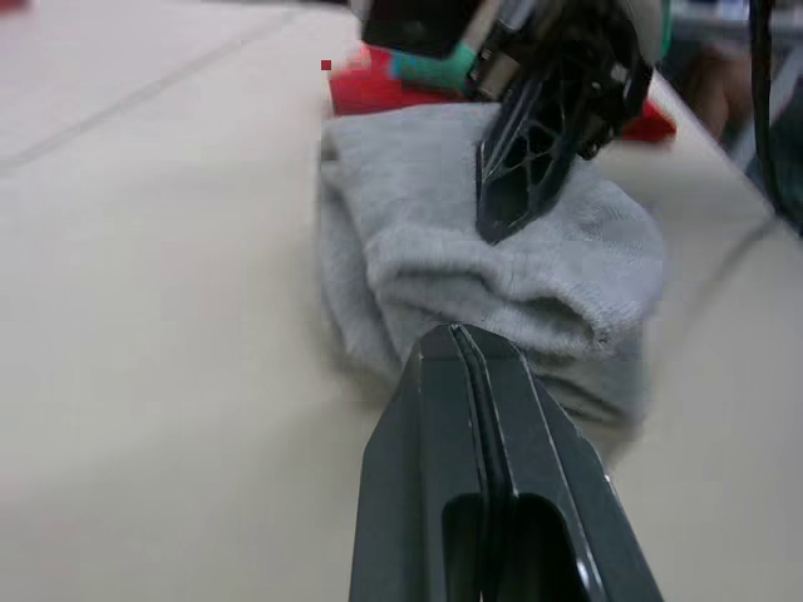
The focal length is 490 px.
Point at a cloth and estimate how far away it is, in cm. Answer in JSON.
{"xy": [570, 287], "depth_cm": 11.2}
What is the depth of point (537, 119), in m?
0.158
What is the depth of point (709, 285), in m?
0.211
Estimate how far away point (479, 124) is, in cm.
17.3
